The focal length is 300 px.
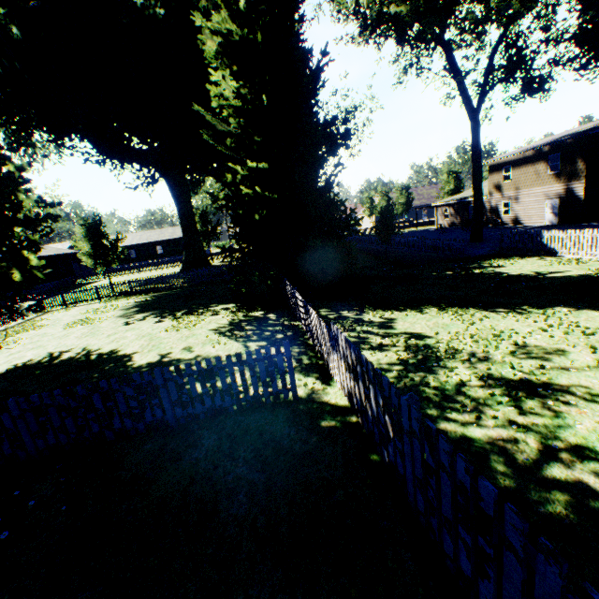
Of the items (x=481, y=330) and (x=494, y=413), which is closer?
(x=494, y=413)

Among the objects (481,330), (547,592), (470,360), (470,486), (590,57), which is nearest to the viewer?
(547,592)

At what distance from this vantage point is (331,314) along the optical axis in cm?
1155

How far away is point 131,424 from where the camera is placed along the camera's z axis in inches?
229

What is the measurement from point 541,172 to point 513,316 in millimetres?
27872

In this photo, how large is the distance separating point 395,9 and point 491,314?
22.3m

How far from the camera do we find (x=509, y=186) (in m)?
31.3

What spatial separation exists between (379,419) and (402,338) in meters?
4.75

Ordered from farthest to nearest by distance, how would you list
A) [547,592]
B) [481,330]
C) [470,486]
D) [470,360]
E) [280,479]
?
[481,330] > [470,360] > [280,479] > [470,486] > [547,592]

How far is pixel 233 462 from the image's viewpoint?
4859mm

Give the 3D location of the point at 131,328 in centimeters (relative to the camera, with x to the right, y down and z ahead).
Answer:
(-798, 136, 1422)

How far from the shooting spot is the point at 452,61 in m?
22.1

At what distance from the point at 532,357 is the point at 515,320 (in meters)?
2.28

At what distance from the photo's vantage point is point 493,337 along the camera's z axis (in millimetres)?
7715

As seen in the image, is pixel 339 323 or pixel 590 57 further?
pixel 590 57

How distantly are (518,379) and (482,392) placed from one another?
888 mm

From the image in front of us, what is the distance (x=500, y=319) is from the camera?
8.75 metres

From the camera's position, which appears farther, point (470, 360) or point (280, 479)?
point (470, 360)

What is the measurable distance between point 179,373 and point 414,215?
244ft

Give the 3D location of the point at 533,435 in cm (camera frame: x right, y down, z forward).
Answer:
(349, 204, 448)

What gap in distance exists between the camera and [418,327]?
9125 mm

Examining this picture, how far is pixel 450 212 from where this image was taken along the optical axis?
1609 inches

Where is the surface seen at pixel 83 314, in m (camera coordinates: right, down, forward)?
(-13.89, 0.99, 19.28)
